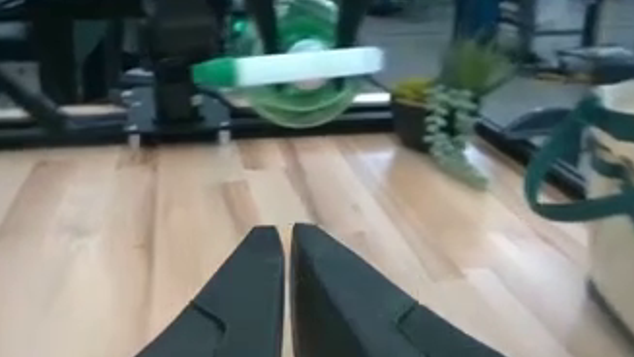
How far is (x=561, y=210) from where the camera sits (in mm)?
362

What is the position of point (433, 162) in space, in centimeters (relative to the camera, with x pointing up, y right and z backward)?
(1.9, 12.3, -70.7)

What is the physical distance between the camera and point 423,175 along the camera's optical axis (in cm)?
66.9

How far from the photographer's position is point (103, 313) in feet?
1.372

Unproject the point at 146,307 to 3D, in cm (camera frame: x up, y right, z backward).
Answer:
(-8.9, -11.8, -42.6)

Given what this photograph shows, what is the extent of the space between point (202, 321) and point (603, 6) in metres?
5.544

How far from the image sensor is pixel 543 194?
0.641 metres

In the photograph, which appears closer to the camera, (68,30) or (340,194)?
(340,194)

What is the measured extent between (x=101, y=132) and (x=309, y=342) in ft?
2.269

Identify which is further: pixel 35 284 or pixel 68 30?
pixel 68 30

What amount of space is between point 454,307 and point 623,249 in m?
0.110

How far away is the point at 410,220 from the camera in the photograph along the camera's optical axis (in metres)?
0.571

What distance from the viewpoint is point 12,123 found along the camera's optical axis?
2.409ft

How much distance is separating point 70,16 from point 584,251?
3.165ft

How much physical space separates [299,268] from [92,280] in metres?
0.401

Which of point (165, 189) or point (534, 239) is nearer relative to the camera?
point (534, 239)

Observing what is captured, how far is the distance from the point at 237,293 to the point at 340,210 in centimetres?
51.1

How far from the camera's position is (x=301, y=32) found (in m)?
0.373

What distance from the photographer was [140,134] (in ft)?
2.359

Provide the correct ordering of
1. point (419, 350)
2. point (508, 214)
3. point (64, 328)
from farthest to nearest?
point (508, 214) > point (64, 328) > point (419, 350)

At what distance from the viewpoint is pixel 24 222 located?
537 millimetres

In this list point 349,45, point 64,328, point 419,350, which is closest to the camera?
point 419,350

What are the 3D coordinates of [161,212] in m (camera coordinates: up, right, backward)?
(-0.031, -0.143, -0.566)
